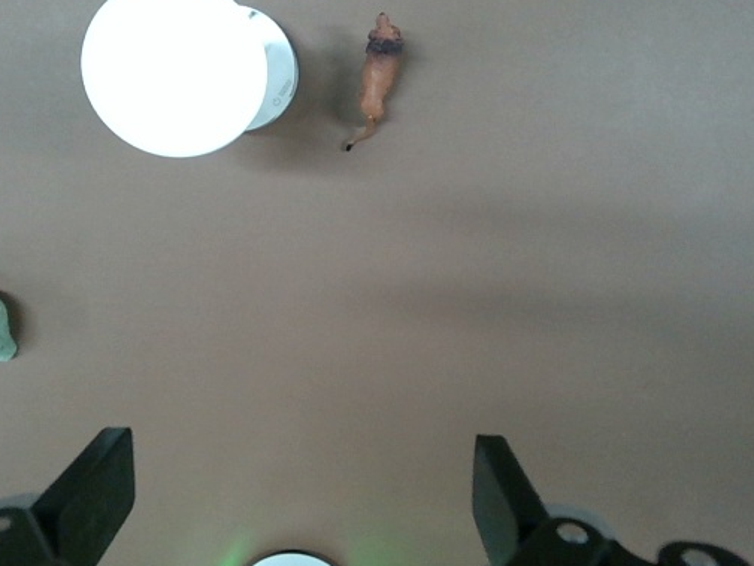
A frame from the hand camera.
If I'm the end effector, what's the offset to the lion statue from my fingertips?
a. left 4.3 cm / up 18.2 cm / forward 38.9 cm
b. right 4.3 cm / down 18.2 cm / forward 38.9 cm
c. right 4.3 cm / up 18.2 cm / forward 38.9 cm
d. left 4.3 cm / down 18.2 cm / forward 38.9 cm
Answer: c.
